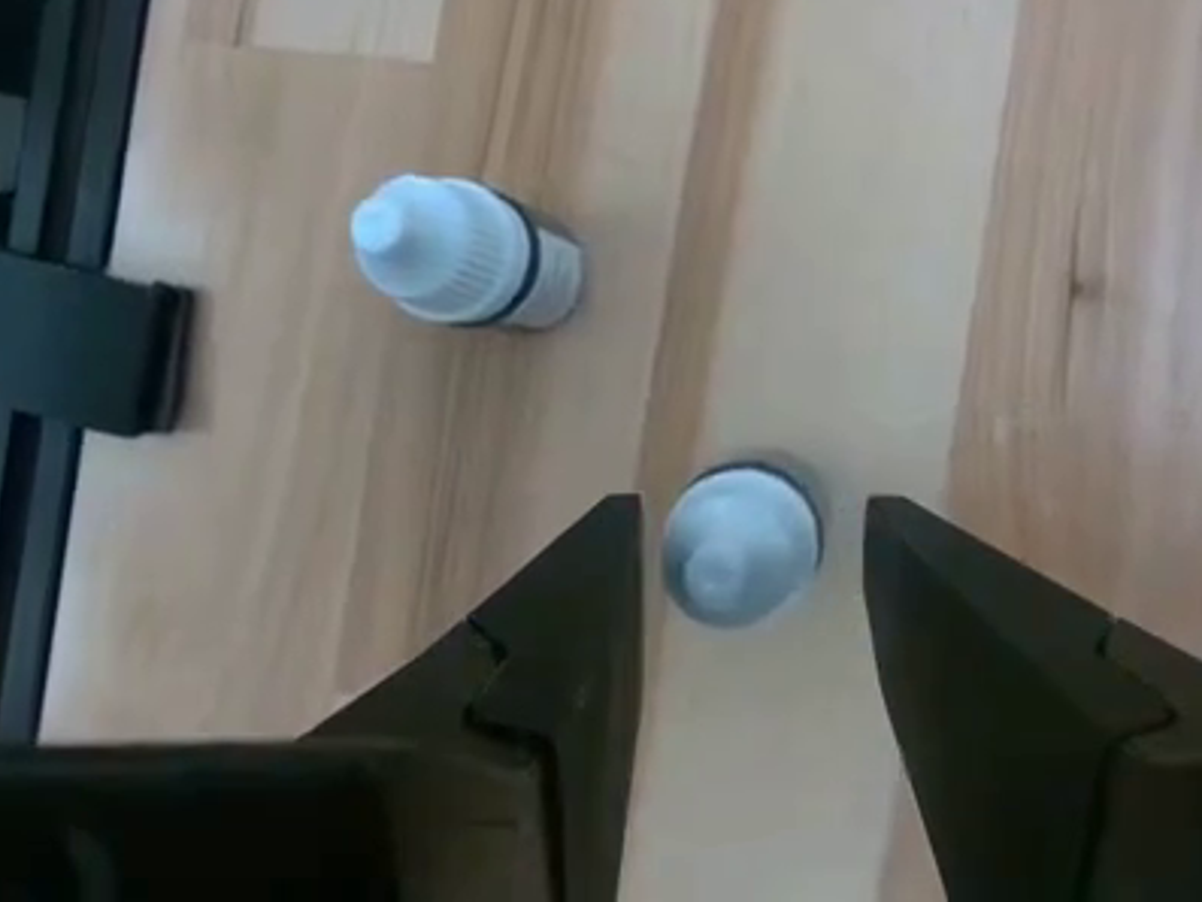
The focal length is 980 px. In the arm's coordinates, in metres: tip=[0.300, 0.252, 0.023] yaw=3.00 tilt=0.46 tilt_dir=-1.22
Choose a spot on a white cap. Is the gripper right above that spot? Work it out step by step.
White cap: pixel (740, 528)
Where the gripper would land: (755, 531)
Error right in the image ≈ -0.001 m
Error up in the image ≈ 0.001 m
Image right, in the arm's axes = (cos(yaw), sin(yaw)) = (cos(3.00), sin(3.00)) = (-0.990, 0.141)
Image up, in the arm's axes = (-sin(yaw), cos(yaw)) = (-0.141, -0.990)
Move = error right * image right + error up * image up = -0.001 * (-0.990, 0.141) + 0.001 * (-0.141, -0.990) = (0.001, -0.001) m
Target = tip + move = (0.300, 0.252) + (0.001, -0.001) = (0.301, 0.251) m
Length of the move = sqrt(0.001^2 + (-0.001)^2) = 0.001 m
Lined up (within 0.02 m)? 0.001 < 0.02, so yes
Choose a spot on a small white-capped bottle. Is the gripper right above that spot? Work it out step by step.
Small white-capped bottle: pixel (464, 255)
Where the gripper would land: (755, 531)
Error right in the image ≈ -0.034 m
Error up in the image ≈ 0.032 m
Image right, in the arm's axes = (cos(yaw), sin(yaw)) = (cos(3.00), sin(3.00)) = (-0.990, 0.141)
Image up, in the arm's axes = (-sin(yaw), cos(yaw)) = (-0.141, -0.990)
Move = error right * image right + error up * image up = -0.034 * (-0.990, 0.141) + 0.032 * (-0.141, -0.990) = (0.029, -0.036) m
Target = tip + move = (0.300, 0.252) + (0.029, -0.036) = (0.329, 0.216) m
Length of the move = sqrt(0.029^2 + (-0.036)^2) = 0.046 m
Lined up (within 0.02 m)? 0.046 >= 0.02, so no
